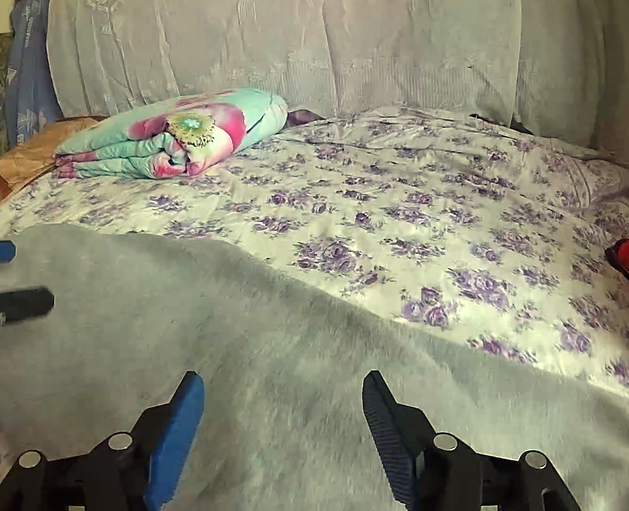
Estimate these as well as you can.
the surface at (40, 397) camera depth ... 5.8 in
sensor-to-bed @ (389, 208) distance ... 17.8 in
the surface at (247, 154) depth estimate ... 27.0 in
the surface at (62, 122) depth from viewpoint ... 30.4 in
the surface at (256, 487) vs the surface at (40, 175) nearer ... The surface at (256, 487)
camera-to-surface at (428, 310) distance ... 10.4 in
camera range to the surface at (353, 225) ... 15.7 in
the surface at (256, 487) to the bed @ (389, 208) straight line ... 15.5 in
